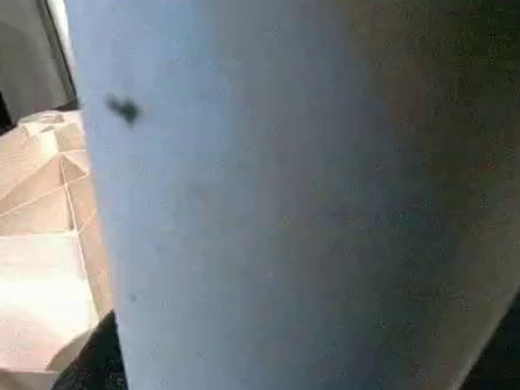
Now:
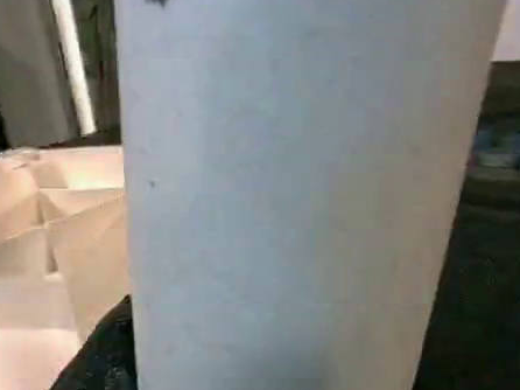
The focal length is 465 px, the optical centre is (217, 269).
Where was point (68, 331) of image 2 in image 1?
[95, 270]
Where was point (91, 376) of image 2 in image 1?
on the gripper
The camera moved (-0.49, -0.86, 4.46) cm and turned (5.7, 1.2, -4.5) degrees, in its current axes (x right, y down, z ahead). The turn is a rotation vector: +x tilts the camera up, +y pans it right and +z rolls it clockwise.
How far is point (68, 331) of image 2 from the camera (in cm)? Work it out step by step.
In image 1: (95, 270)
Lens distortion: small
Without the rotation = (95, 270) rotated by (-5.7, -1.2, 4.5) degrees = (82, 306)
Shift in y = 306 - 331 = -25 px
Pixels from centre = 306 - 269 = 37 px
Depth = (focal length × move down - pixels from centre × move ahead) / shift = (465 × (-0.86) - 37 × 4.46) / (-25) = (-399.9 - 165.02) / (-25) = -564.92 / (-25) = 22.6 cm
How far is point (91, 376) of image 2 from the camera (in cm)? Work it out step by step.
In image 1: it moves with the camera, so can't triangulate
Estimated depth ≈ 7.2 cm
